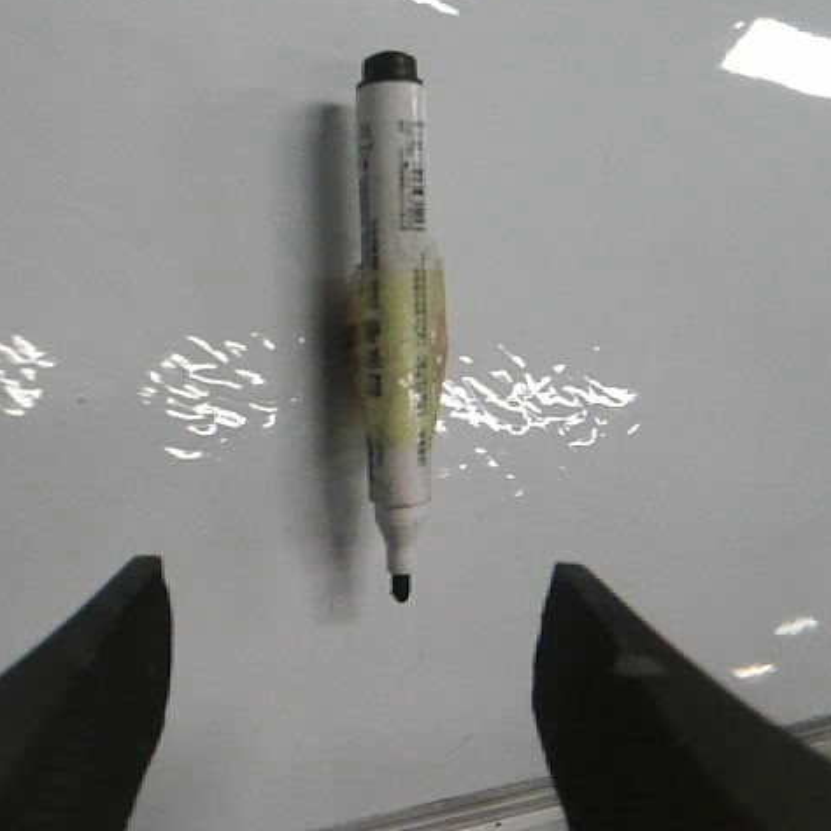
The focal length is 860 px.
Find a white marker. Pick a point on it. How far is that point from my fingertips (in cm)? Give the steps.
Where the fingertips would meet: at (359, 621), depth ≈ 11.6 cm
White marker: at (398, 283), depth ≈ 20.0 cm
Forward = object depth - fingertip depth = 20.0 - 11.6 = 8.4 cm
Right of the fingertips ≈ 0.9 cm
Down from the fingertips ≈ -5.4 cm
Total distance = √(forward² + right² + down²) = √(8.4² + 0.9² + (-5.4)²) = 10.0 cm
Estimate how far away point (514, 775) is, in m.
0.262
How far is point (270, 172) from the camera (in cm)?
21.2
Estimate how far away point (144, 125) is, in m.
0.197
